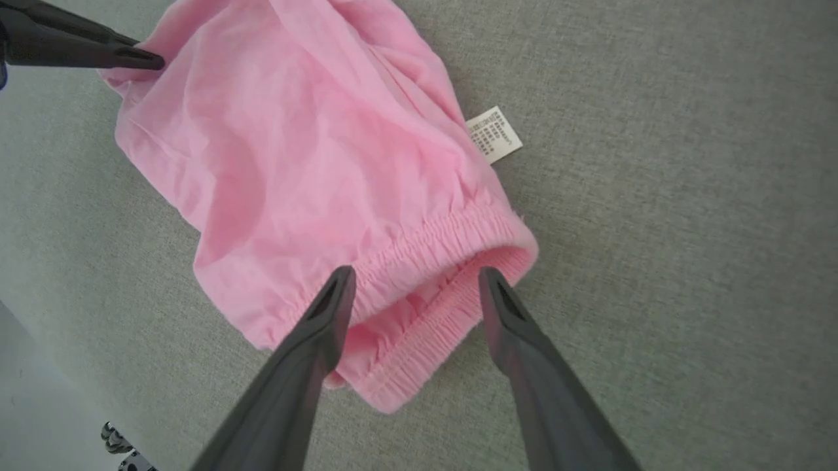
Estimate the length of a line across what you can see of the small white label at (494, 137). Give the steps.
Real size ≈ 2.5 cm
Endpoints: (480, 114), (506, 155)
Apparent size = sqrt((506 - 480)^2 + (155 - 114)^2) = 49 px
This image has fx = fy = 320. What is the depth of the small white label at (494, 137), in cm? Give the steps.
Distance from the camera = focal length * real size / apparent size = 320 * 2.5 / 49 = 16.3 cm
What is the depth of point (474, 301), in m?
0.131
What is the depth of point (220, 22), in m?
0.212
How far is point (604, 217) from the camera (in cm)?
14.3
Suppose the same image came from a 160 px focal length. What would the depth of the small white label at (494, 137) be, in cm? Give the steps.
Distance from the camera = focal length * real size / apparent size = 160 * 2.5 / 49 = 8.2 cm
